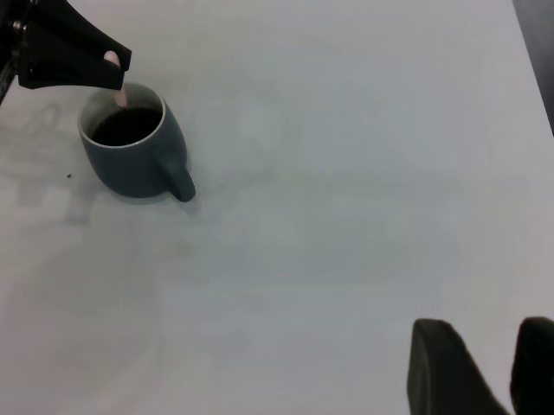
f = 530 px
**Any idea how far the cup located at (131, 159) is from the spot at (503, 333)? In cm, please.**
~37.5 cm

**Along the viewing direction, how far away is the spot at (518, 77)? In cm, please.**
~63.8 cm

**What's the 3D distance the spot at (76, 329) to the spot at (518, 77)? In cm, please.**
~56.5 cm

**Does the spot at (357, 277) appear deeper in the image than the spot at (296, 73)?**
No

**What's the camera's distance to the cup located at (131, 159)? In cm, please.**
~49.1 cm

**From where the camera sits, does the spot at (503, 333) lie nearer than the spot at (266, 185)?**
Yes

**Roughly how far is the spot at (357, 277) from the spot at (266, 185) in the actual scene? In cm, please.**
~13.7 cm

